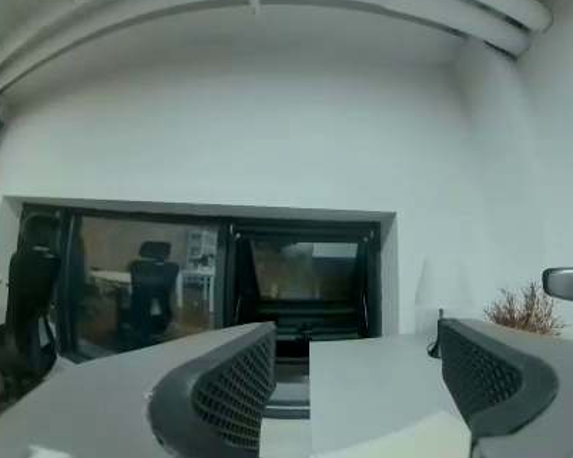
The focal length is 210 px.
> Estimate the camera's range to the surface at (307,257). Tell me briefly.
About 1.441 m.
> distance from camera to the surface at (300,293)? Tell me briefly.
I'd say 1.499 m.
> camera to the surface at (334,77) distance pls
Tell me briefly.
It's 1.093 m away.
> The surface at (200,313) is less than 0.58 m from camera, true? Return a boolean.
false
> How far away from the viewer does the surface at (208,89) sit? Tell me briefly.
Close to 1.164 m.
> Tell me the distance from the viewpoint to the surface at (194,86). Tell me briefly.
Close to 1.180 m.
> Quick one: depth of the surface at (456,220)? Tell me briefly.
Its depth is about 0.903 m.
